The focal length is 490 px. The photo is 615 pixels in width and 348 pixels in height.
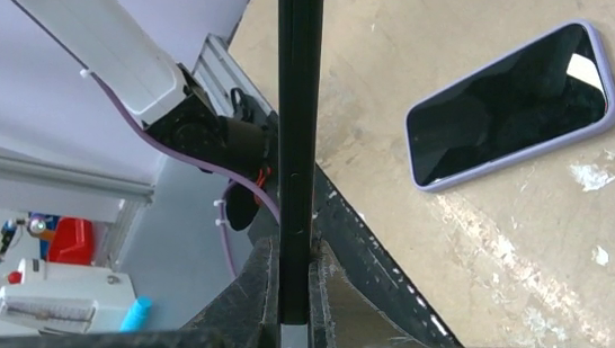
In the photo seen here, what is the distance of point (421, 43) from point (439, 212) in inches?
5.87

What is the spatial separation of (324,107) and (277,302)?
0.43 m

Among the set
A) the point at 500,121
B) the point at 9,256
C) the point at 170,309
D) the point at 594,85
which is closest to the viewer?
the point at 594,85

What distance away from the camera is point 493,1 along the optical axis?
14.68 inches

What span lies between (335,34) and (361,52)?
0.06 metres

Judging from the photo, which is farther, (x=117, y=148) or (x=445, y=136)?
(x=117, y=148)

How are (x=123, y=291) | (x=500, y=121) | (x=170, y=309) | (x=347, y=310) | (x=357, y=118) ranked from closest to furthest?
(x=347, y=310)
(x=500, y=121)
(x=357, y=118)
(x=170, y=309)
(x=123, y=291)

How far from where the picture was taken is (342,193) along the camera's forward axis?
0.47m

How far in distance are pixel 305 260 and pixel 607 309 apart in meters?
0.23

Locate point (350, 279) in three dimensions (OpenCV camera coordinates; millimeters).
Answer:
(38, 94, 433)

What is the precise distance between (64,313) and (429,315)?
2.102 ft

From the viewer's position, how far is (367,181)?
44.5 cm

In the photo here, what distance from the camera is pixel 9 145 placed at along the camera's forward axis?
764mm

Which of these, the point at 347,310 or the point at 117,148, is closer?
the point at 347,310

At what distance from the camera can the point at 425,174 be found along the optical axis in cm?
37.8

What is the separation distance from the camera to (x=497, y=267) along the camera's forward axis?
12.91 inches

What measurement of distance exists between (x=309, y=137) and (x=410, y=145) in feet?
1.00

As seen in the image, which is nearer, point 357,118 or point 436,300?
point 436,300

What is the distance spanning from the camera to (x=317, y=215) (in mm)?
486

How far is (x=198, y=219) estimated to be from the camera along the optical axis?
27.31 inches

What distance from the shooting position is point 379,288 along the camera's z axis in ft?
1.32

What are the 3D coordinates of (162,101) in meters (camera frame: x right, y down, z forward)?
(-0.136, -0.067, 0.459)

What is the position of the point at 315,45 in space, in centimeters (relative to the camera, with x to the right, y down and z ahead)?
(0.2, -2.4, 9.1)
